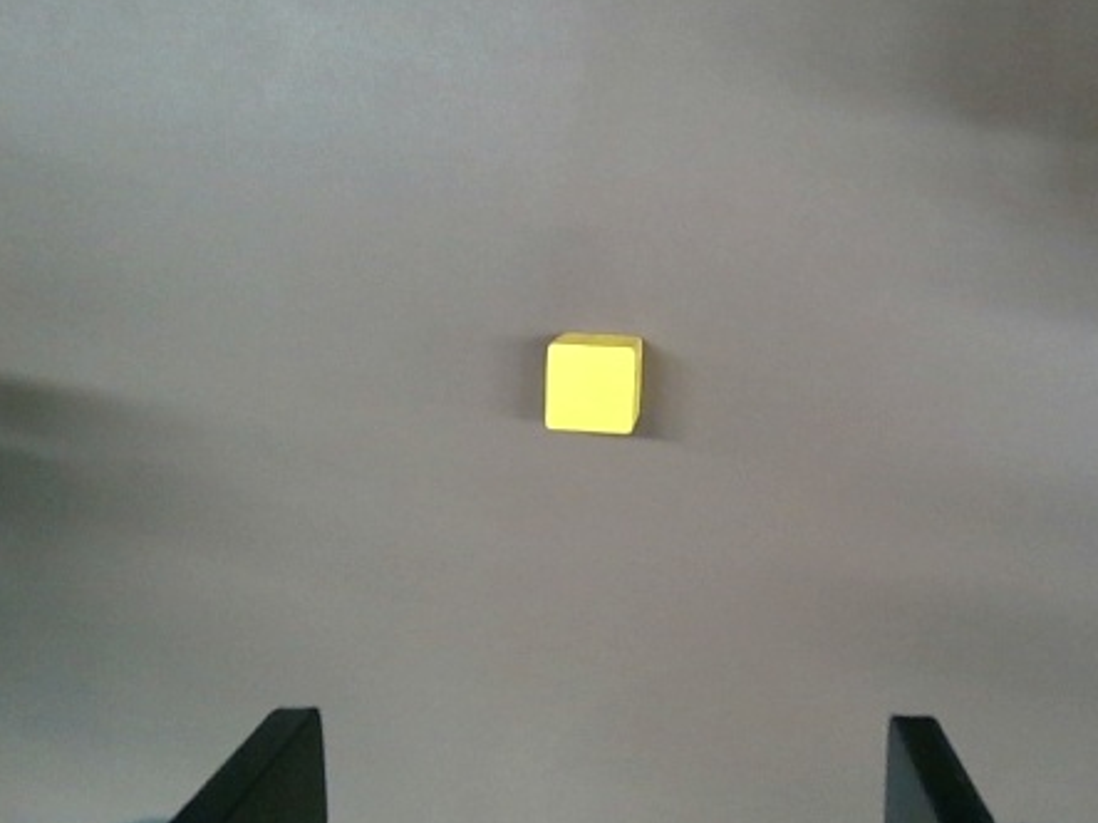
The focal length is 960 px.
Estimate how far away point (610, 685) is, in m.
0.628
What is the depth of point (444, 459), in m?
0.604
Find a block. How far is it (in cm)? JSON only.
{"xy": [593, 385], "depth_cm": 53.7}
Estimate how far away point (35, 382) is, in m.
0.607
